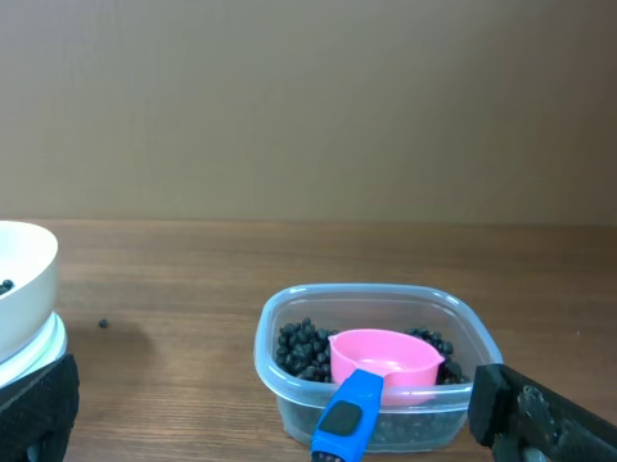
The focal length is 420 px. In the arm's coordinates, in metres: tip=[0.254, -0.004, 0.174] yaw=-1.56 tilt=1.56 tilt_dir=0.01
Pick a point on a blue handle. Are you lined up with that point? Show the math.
Blue handle: at (346, 424)
Going straight down, the gripper lands: below the picture
Gap right in the picture ≈ 0.031 m
Gap up in the picture ≈ 0.067 m
Picture right, in the arm's axes = (cos(yaw), sin(yaw)) = (cos(-1.56), sin(-1.56)) = (0.011, -1.000)
Picture up, in the arm's axes = (-sin(yaw), cos(yaw)) = (1.000, 0.011)
Move = gap right * picture right + gap up * picture up = 0.031 * (0.011, -1.000) + 0.067 * (1.000, 0.011) = (0.067, -0.030) m
New position = tip + move = (0.254, -0.004) + (0.067, -0.030) = (0.321, -0.034) m
Length of the move = sqrt(0.067^2 + (-0.030)^2) = 0.073 m
Lined up (within 0.02 m)? 0.073 >= 0.02, so no
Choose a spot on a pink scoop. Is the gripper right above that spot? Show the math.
Pink scoop: at (390, 353)
Going straight down, the gripper lands: below the picture
Gap right in the picture ≈ 0.079 m
Gap up in the picture ≈ 0.167 m
Picture right, in the arm's axes = (cos(yaw), sin(yaw)) = (cos(-1.56), sin(-1.56)) = (0.011, -1.000)
Picture up, in the arm's axes = (-sin(yaw), cos(yaw)) = (1.000, 0.011)
Move = gap right * picture right + gap up * picture up = 0.079 * (0.011, -1.000) + 0.167 * (1.000, 0.011) = (0.168, -0.077) m
New position = tip + move = (0.254, -0.004) + (0.168, -0.077) = (0.422, -0.081) m
Length of the move = sqrt(0.168^2 + (-0.077)^2) = 0.185 m
Lined up (within 0.02 m)? 0.185 >= 0.02, so no
